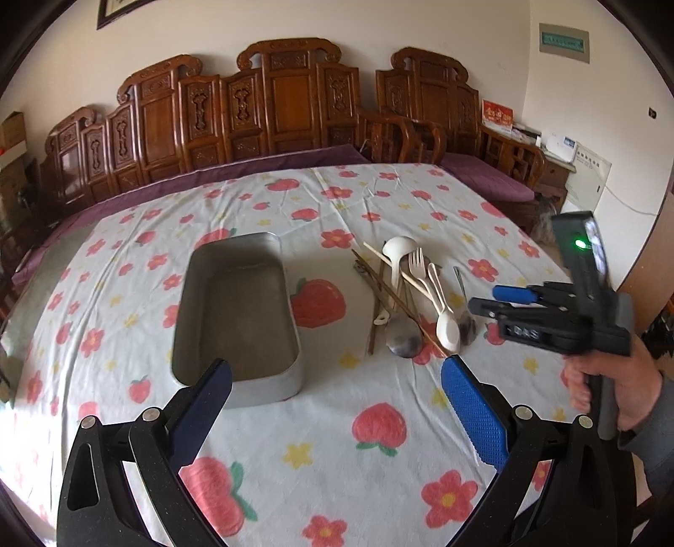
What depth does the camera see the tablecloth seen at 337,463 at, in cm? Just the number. 18.6
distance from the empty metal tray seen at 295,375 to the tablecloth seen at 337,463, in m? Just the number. 0.088
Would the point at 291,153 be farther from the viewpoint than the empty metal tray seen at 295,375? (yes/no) Yes
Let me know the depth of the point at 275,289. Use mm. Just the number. 333
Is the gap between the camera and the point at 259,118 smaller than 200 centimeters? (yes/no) Yes
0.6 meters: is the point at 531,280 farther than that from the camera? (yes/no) No
